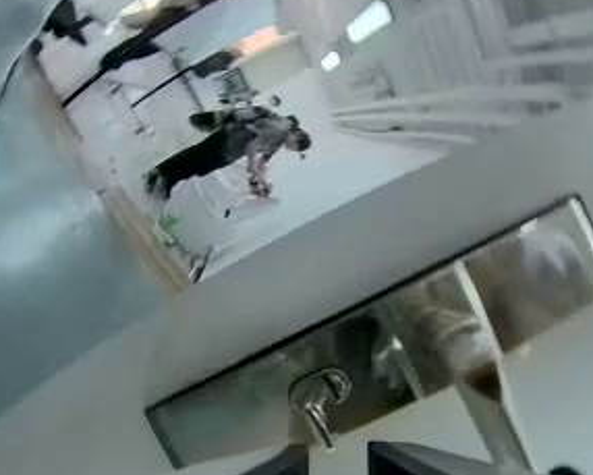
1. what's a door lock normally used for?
it keeps a door shut so only people who can unlock it get through.
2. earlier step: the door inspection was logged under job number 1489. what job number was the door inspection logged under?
job number 1489
3. What's the range from the camera to the small metal key at (318,403)? No need to be exact. Write numbers in words.
Seventeen centimetres
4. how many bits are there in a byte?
eight bits
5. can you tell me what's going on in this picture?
it's a tilted close view of a shiny metal plate with a small metal fitting sticking out of it, with a person standing in a bright room behind.
